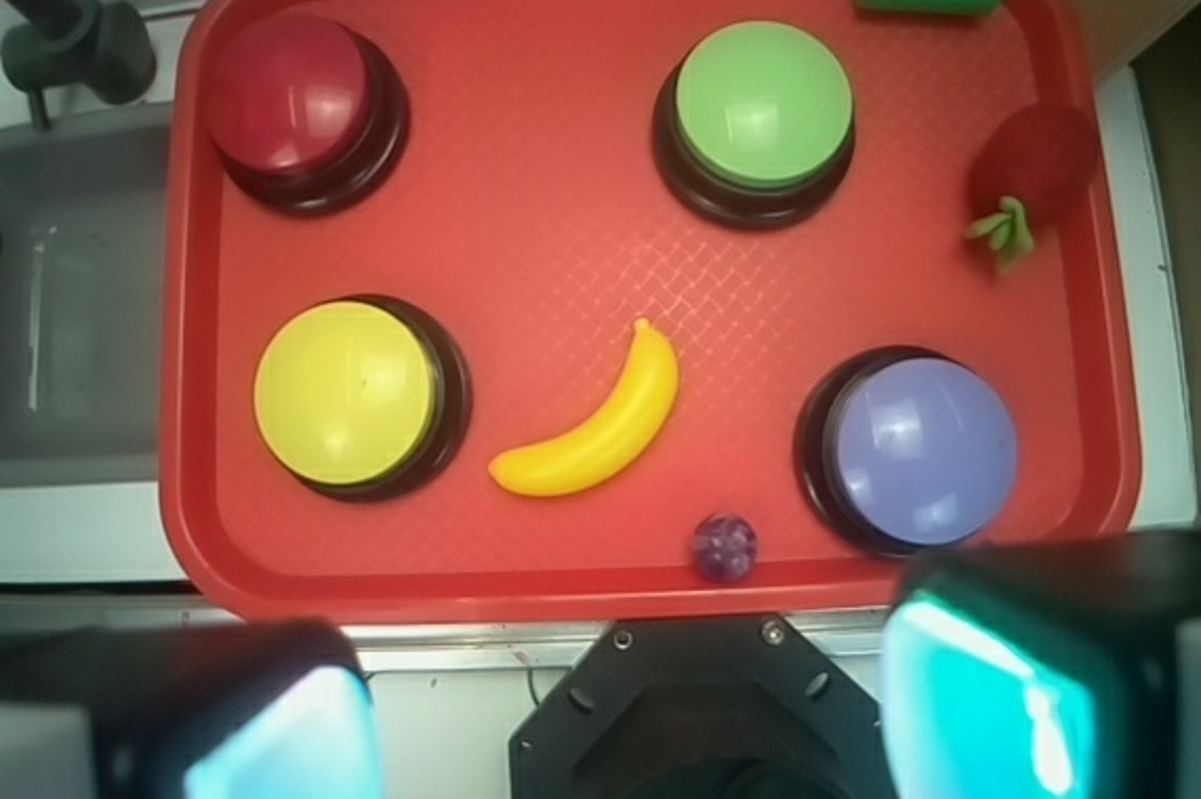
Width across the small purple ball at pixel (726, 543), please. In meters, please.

approx. 0.026 m

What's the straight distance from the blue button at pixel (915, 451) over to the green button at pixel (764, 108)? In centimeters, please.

approx. 14.5 cm

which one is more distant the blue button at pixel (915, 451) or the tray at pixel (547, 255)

the tray

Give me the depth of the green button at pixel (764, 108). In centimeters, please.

approx. 26.9 cm

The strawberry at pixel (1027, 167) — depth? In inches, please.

approx. 10.7 in

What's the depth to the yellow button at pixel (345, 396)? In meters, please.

approx. 0.258 m

